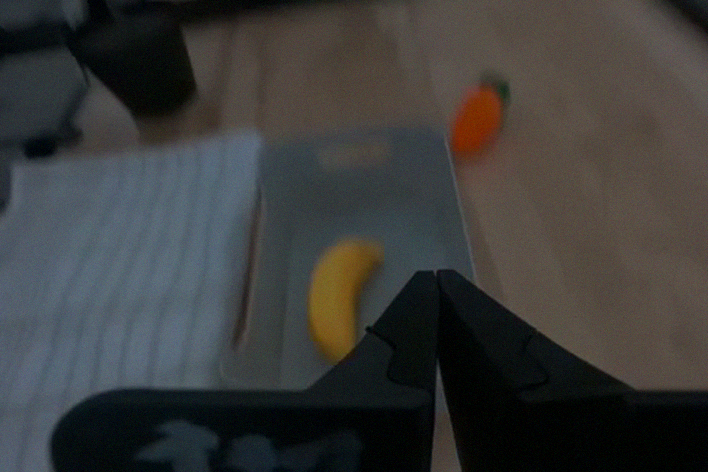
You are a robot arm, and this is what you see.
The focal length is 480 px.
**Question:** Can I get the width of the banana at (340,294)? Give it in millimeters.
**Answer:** 36 mm

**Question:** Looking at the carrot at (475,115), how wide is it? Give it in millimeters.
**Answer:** 44 mm

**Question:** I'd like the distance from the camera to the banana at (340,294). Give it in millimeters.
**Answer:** 310 mm

